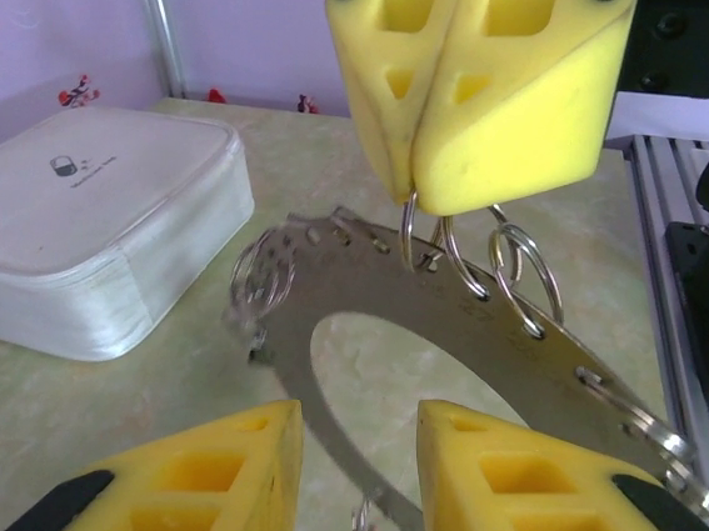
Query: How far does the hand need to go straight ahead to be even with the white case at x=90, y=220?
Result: Still 10.3 inches.
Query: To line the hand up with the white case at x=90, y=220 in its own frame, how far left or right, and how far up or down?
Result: Move the gripper 8.2 inches to the left and 3.8 inches down.
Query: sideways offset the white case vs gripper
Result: It's 8.2 inches to the left.
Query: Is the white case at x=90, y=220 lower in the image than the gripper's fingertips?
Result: No.
